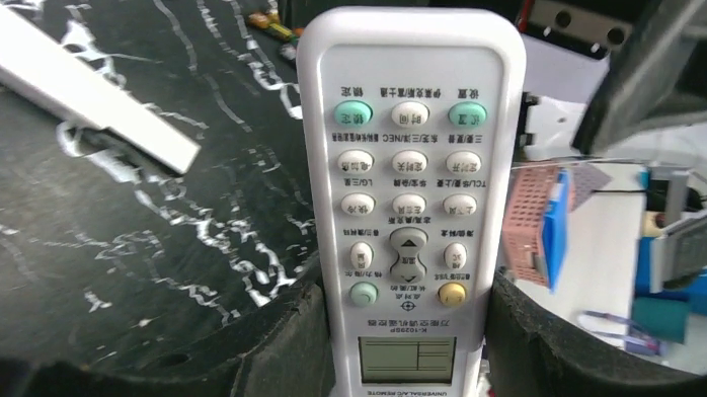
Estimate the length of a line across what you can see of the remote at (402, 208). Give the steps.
True span ~ 4.7 cm
Opposite edges: (314, 207), (504, 210)
Span in the image = sqrt((504 - 314)**2 + (210 - 207)**2) = 190 px
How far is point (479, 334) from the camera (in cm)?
13.0
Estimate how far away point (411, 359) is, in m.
0.133
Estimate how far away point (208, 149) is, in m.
0.319
